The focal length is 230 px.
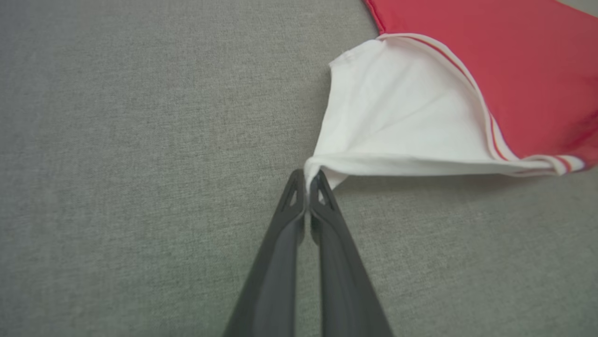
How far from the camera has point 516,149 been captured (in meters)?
0.159

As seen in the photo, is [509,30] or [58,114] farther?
[509,30]

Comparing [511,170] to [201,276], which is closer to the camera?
[201,276]

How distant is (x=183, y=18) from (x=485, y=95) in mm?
257

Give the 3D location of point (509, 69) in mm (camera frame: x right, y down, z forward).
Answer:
(190, -82, 197)

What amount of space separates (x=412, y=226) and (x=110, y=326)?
6.20 inches

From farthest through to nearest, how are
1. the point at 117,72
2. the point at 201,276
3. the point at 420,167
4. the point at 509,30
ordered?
the point at 509,30 > the point at 117,72 > the point at 420,167 > the point at 201,276

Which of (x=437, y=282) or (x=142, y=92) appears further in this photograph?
(x=142, y=92)

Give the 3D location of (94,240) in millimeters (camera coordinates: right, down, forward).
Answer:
(-102, 40, 110)

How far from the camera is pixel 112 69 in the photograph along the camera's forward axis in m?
0.157

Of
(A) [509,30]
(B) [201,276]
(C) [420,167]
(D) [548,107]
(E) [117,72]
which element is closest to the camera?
(B) [201,276]

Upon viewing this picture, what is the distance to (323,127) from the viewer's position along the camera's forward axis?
0.136m

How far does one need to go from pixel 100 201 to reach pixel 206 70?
0.105m

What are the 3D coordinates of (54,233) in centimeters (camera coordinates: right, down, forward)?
(-12.4, 3.7, 10.9)

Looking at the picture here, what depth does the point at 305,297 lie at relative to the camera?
0.358 feet

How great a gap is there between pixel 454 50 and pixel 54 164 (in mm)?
310

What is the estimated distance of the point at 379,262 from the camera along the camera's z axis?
4.72 inches

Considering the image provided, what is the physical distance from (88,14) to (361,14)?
244 mm

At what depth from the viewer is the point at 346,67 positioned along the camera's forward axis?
164mm

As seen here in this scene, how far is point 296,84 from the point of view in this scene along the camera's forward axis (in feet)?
0.537

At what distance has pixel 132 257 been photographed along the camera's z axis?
109 millimetres

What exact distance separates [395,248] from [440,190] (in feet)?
0.159

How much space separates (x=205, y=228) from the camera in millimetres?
117
